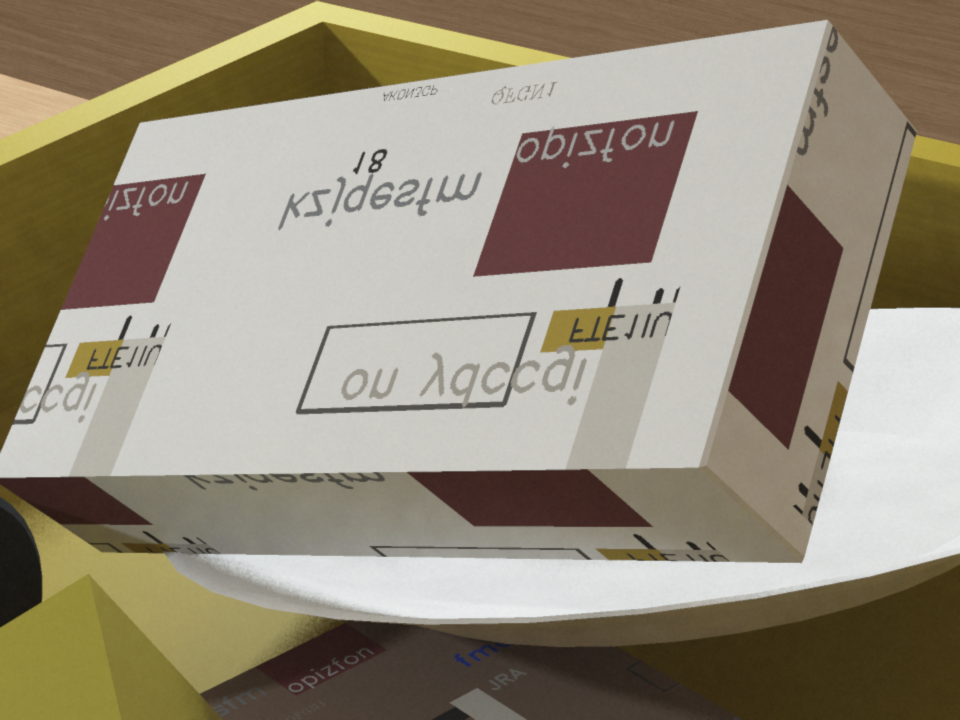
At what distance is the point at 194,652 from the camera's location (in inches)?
22.82

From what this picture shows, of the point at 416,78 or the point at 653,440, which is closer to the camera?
the point at 653,440

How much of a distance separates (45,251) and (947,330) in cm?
25.3

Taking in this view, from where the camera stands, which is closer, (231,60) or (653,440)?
(653,440)

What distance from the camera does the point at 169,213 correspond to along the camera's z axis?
0.522m

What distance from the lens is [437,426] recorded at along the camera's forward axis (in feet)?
1.436

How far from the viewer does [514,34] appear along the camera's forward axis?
115.72 inches

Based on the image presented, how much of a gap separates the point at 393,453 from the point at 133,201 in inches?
4.77

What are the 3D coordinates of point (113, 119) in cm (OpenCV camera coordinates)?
(-10.5, -6.9, 69.7)

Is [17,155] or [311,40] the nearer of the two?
[17,155]

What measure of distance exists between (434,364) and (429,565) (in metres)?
0.105

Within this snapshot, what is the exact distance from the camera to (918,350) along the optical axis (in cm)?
61.4

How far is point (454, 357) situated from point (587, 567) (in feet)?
0.307

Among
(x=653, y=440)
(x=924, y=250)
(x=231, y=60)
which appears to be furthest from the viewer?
(x=231, y=60)

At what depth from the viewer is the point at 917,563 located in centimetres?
43.2

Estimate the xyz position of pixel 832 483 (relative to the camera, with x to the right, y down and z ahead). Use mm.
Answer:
(80, 28, 554)

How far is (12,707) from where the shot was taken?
1.325 ft

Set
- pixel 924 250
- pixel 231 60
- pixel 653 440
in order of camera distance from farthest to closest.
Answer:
1. pixel 231 60
2. pixel 924 250
3. pixel 653 440

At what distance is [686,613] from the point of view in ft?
1.447

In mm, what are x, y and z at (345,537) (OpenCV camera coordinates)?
(-26, 35, 477)

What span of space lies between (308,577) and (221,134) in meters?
0.097

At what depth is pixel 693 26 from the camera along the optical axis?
294.6 cm

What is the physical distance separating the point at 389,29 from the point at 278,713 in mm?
306
